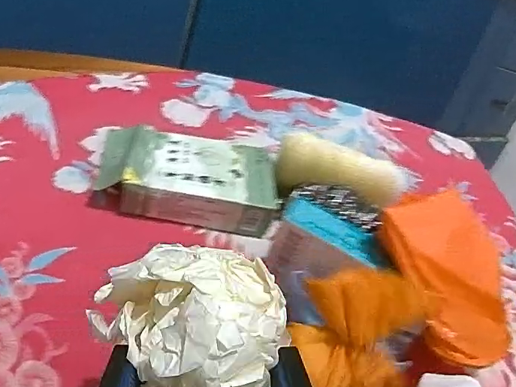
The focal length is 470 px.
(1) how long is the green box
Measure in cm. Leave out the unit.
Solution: 10.3
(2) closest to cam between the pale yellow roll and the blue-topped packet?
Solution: blue-topped packet
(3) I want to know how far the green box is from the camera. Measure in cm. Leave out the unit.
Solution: 25.8
